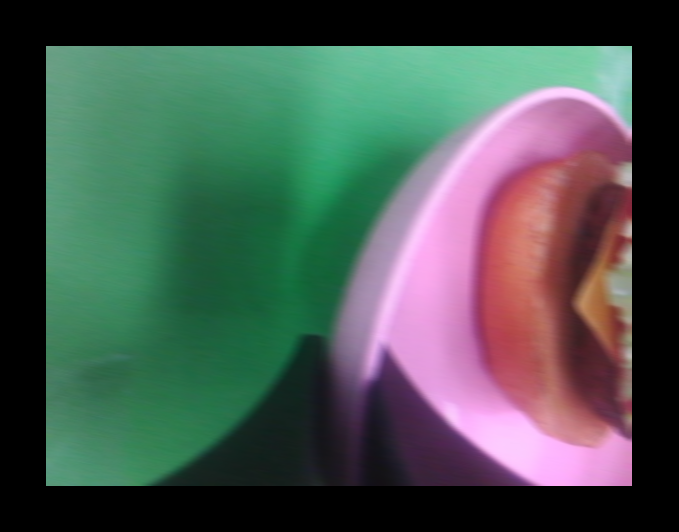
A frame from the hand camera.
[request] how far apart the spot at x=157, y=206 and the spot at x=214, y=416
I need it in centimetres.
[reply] 7.8 cm.
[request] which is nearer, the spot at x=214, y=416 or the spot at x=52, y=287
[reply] The spot at x=52, y=287.
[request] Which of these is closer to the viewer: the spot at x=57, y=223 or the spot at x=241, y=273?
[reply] The spot at x=57, y=223.
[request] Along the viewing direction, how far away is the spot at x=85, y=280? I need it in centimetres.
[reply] 14.5 cm.
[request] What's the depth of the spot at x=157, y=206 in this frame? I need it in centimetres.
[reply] 15.4 cm.
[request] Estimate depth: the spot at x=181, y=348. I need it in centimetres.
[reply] 16.1 cm.
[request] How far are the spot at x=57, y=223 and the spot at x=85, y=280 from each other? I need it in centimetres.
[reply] 1.9 cm.
